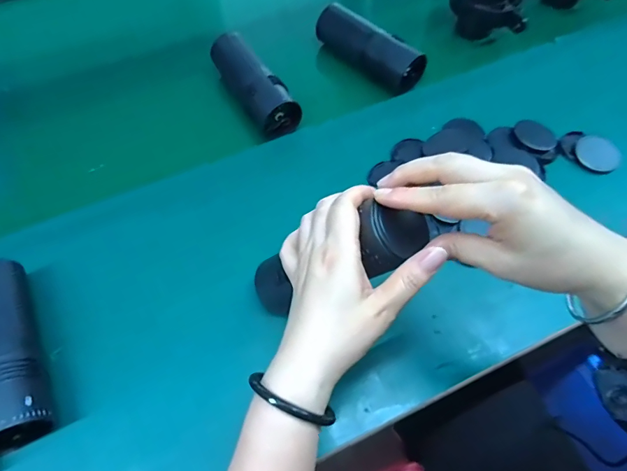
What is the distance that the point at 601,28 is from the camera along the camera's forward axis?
0.735 meters

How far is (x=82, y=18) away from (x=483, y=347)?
5.576 ft

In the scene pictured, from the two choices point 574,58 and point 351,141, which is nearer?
point 351,141

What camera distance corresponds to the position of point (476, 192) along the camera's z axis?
24.7 centimetres

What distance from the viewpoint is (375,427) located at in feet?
1.177

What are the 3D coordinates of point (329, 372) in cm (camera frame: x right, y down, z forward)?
(1.0, 8.4, 25.6)

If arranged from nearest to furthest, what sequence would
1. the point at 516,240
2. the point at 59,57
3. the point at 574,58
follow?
the point at 516,240 < the point at 574,58 < the point at 59,57

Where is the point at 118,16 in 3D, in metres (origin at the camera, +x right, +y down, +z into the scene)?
(-0.727, -0.815, 1.551)

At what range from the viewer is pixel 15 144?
60.90 inches

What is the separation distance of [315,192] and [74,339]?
317mm

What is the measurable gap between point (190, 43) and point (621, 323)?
6.813 ft

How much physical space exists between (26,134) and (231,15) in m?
1.034

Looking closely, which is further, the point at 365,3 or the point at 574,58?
the point at 365,3

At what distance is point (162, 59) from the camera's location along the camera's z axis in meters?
1.747

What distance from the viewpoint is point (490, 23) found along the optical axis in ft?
1.981

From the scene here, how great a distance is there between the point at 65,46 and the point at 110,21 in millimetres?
189

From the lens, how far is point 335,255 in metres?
0.266

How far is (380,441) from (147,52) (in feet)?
5.380

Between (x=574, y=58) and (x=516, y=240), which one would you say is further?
(x=574, y=58)

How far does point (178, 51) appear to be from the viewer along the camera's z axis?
70.49 inches

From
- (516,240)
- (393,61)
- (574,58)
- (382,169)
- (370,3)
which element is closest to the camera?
(516,240)

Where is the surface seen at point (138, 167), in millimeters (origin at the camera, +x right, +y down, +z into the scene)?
(-714, -276, 1686)

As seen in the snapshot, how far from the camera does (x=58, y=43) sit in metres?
1.512
